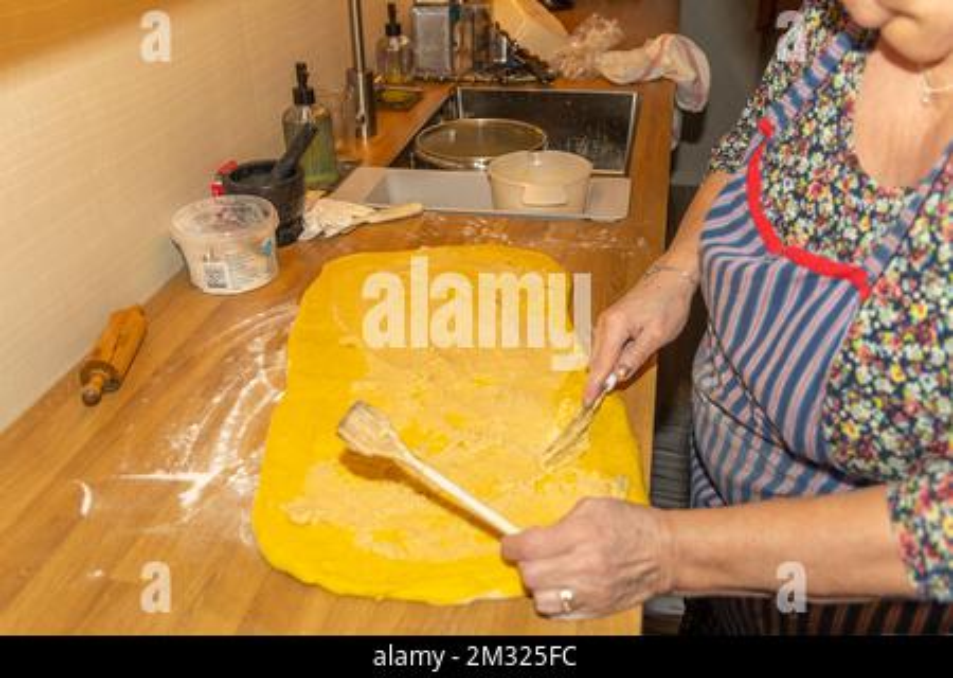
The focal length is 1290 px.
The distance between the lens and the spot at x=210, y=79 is one hundred seventy-nine centimetres.
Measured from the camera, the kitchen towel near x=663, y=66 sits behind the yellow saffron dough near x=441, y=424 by one hundred two centimetres.
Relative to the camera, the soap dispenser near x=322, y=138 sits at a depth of two hundred centimetres.
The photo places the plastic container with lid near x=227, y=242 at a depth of one hundred sixty-eight centimetres.
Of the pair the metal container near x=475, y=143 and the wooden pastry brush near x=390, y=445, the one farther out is the metal container.
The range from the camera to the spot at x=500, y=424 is one hundred forty-eight centimetres.
